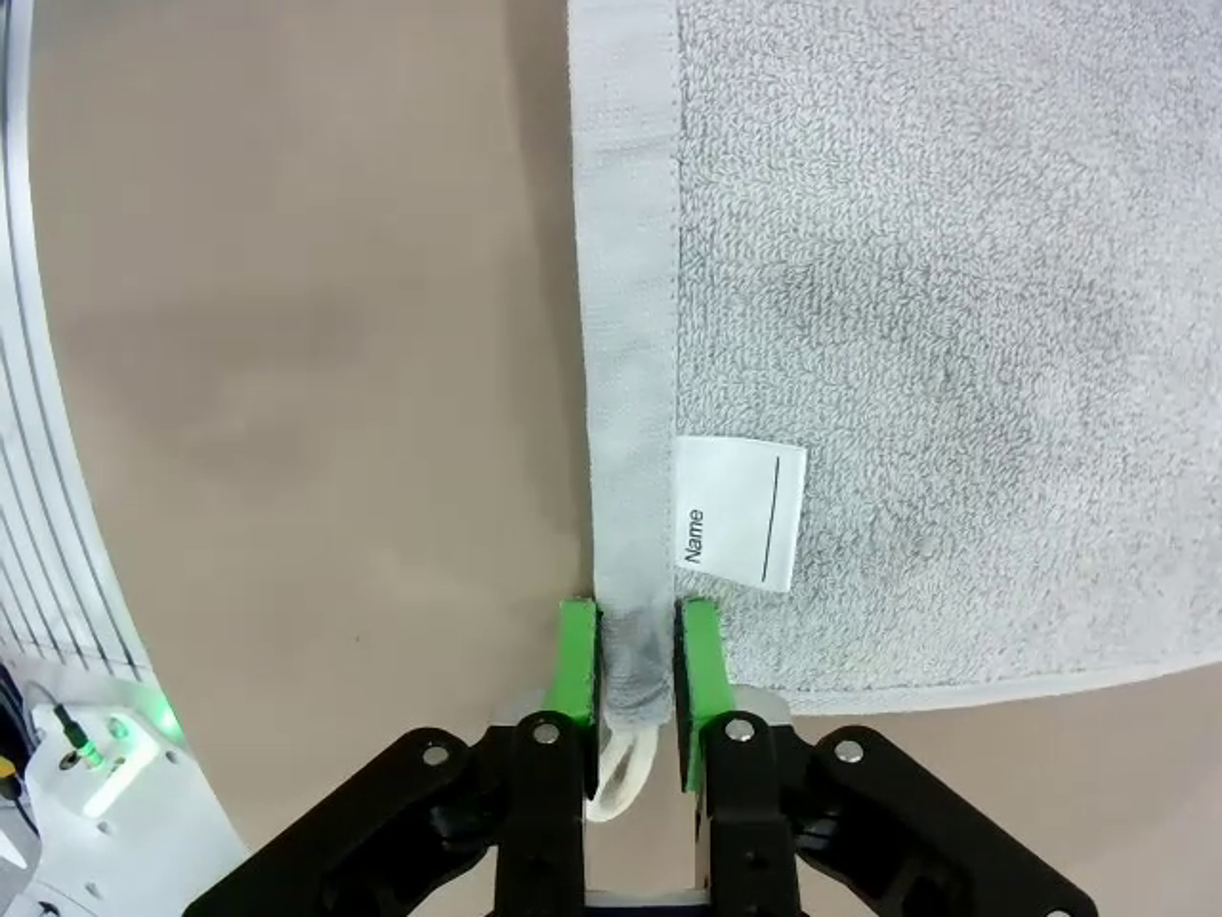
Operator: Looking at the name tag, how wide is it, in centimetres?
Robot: 2.6 centimeters
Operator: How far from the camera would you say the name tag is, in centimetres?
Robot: 14.0 centimeters
